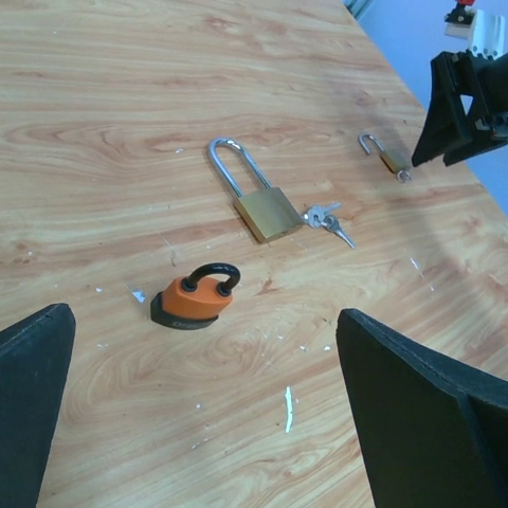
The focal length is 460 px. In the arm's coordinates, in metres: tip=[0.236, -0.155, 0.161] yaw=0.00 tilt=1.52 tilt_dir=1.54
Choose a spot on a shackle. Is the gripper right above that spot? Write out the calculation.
Shackle: at (217, 142)
Where the gripper would land: (89, 433)
Gap right in the image ≈ 0.076 m
Gap up in the image ≈ 0.283 m
Image right, in the arm's axes = (cos(yaw), sin(yaw)) = (cos(0.00), sin(0.00)) = (1.000, 0.000)
Image up, in the arm's axes = (-sin(yaw), cos(yaw)) = (0.000, 1.000)
Move = gap right * image right + gap up * image up = 0.076 * (1.000, 0.000) + 0.283 * (0.000, 1.000) = (0.076, 0.283) m
Goal = tip + move = (0.236, -0.155) + (0.076, 0.283) = (0.312, 0.128) m
Length of the move = sqrt(0.076^2 + 0.283^2) = 0.293 m
Lined up (within 0.02 m)? 0.293 >= 0.02, so no
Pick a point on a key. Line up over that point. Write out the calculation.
Key: at (332, 224)
Where the gripper would land: (89, 433)
Gap right in the image ≈ 0.209 m
Gap up in the image ≈ 0.232 m
Image right, in the arm's axes = (cos(yaw), sin(yaw)) = (cos(0.00), sin(0.00)) = (1.000, 0.000)
Image up, in the arm's axes = (-sin(yaw), cos(yaw)) = (0.000, 1.000)
Move = gap right * image right + gap up * image up = 0.209 * (1.000, 0.000) + 0.232 * (0.000, 1.000) = (0.209, 0.232) m
Goal = tip + move = (0.236, -0.155) + (0.209, 0.232) = (0.445, 0.077) m
Length of the move = sqrt(0.209^2 + 0.232^2) = 0.312 m
Already lined up (within 0.02 m)? 0.312 >= 0.02, so no
